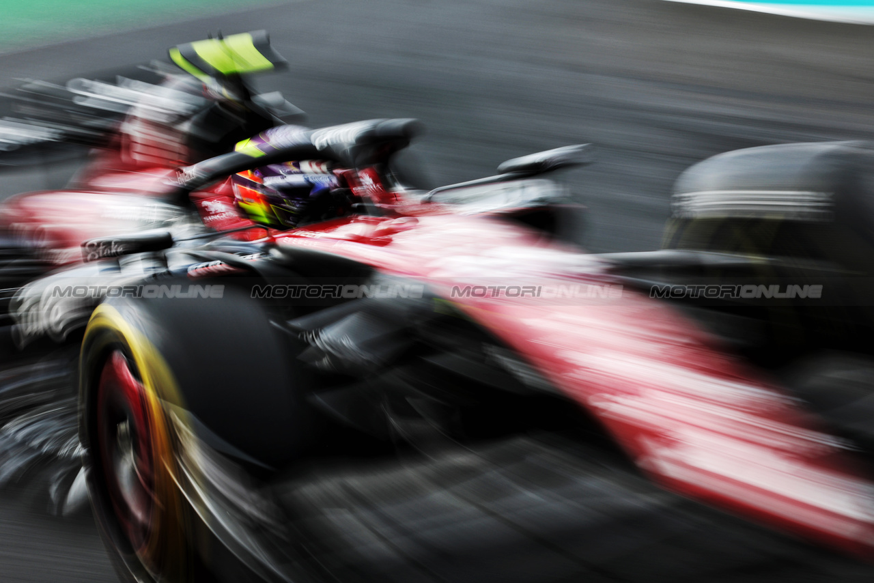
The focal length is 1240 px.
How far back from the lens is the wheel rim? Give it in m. 2.56
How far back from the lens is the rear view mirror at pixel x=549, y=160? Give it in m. 3.32
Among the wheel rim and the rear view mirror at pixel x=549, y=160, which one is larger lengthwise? wheel rim
